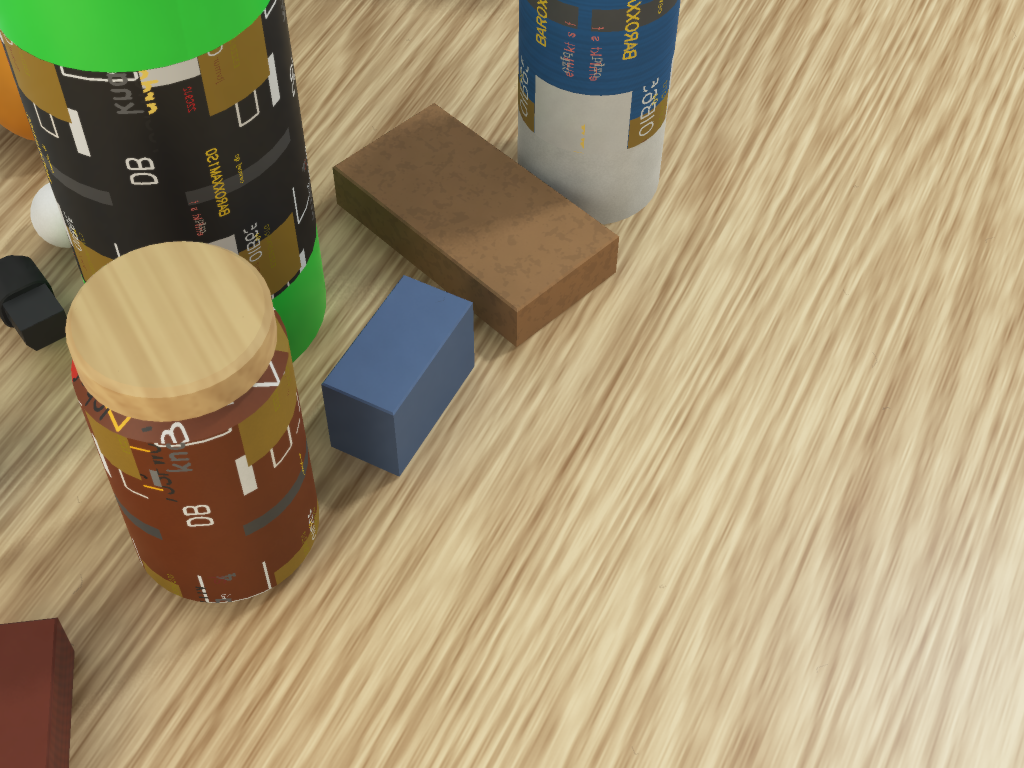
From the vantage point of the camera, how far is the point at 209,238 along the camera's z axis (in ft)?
1.585

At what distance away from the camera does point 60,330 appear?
555mm

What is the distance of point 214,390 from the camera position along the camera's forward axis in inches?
15.94

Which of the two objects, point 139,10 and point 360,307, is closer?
point 139,10

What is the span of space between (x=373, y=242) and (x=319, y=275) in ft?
0.151

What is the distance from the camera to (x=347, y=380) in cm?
50.2

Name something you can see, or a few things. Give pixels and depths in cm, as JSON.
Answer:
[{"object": "block", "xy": [399, 375], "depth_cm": 50.4}, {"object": "plug", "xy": [29, 303], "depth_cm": 55.1}]

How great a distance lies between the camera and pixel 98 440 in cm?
43.0

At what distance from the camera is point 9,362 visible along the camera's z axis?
55.5cm

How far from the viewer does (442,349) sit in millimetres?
514

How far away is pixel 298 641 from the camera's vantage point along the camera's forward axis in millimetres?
484

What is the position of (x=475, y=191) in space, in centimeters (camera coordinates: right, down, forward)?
(-1.4, -7.6, 58.0)

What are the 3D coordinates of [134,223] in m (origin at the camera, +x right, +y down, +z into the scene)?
(-0.122, -0.052, 0.473)

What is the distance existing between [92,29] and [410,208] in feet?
0.603

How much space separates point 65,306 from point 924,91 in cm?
38.1

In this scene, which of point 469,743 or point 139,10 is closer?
point 139,10

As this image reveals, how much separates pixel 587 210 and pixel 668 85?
0.061m
